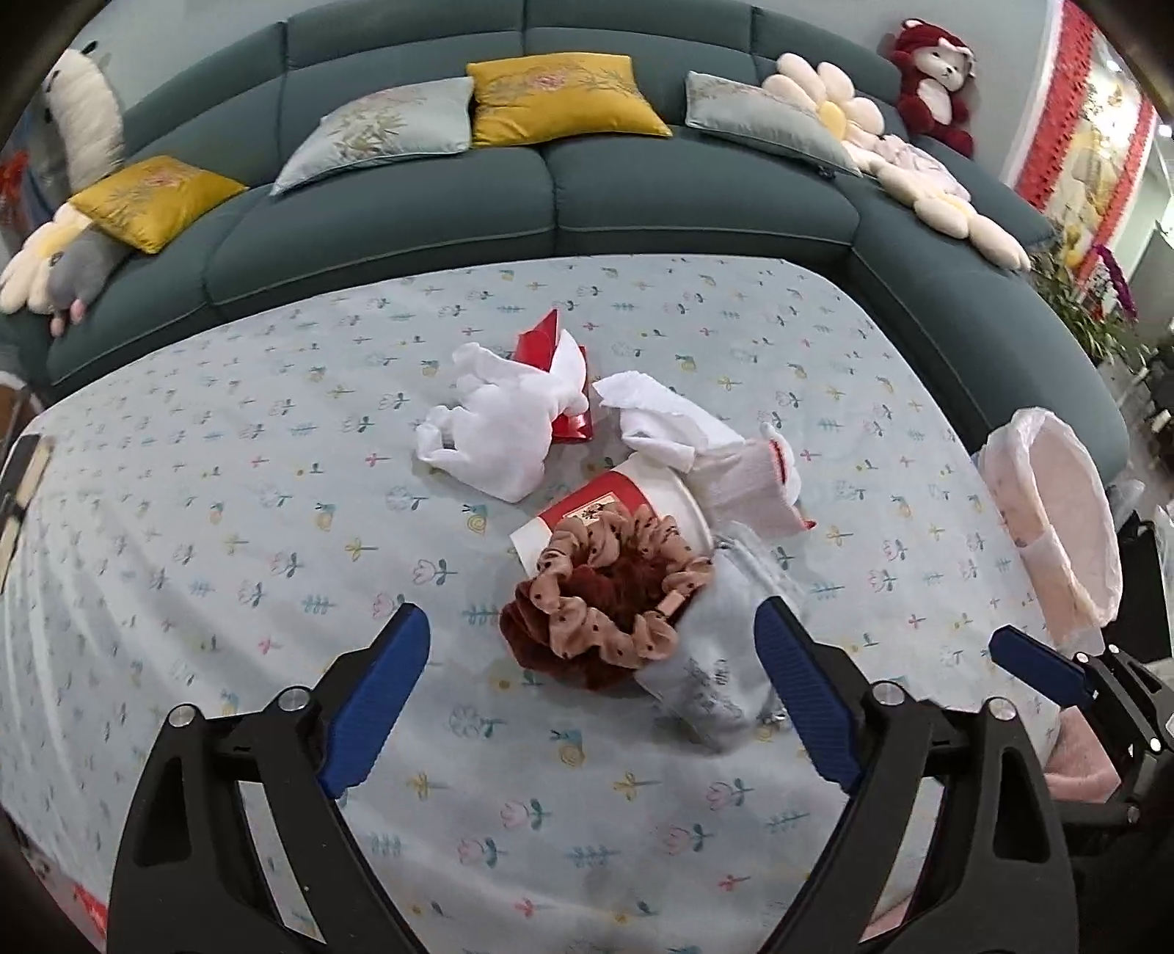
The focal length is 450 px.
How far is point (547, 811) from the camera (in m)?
0.166
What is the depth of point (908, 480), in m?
0.284
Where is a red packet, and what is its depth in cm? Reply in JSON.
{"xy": [536, 346], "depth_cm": 29.6}
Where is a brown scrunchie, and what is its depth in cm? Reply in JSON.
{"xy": [588, 621], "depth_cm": 16.1}
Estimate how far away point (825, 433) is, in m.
0.303
